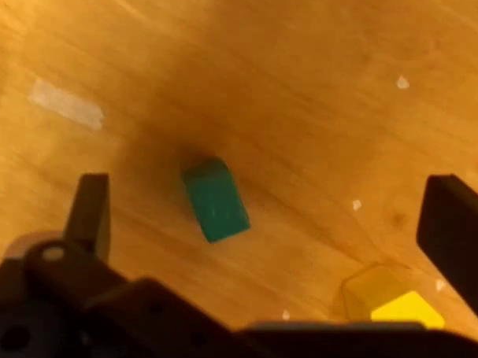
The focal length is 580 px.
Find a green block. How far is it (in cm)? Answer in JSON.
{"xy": [216, 201], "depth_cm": 27.4}
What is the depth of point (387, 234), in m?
0.33
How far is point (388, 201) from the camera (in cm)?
32.3
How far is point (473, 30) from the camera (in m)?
0.31
